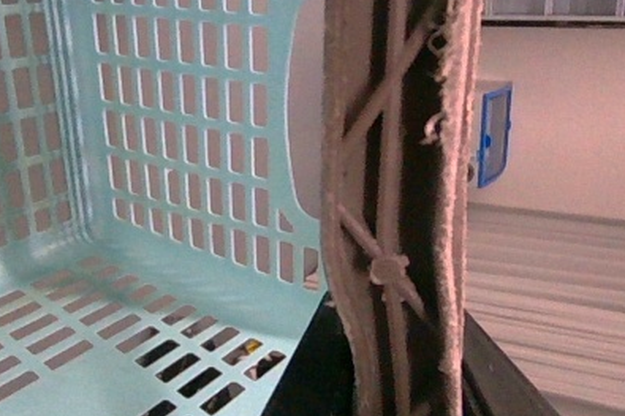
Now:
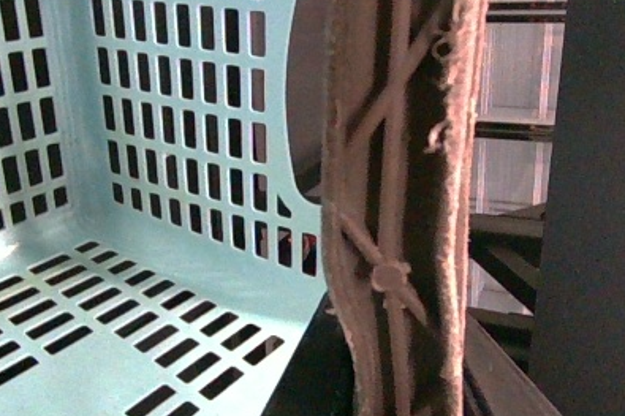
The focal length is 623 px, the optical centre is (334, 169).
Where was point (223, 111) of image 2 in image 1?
[225, 126]
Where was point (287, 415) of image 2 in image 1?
on the gripper
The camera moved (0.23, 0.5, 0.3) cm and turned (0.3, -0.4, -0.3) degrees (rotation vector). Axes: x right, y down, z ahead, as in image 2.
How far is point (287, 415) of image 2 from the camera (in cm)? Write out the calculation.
In image 1: it moves with the camera, so can't triangulate
Estimated depth ~ 6.9 cm
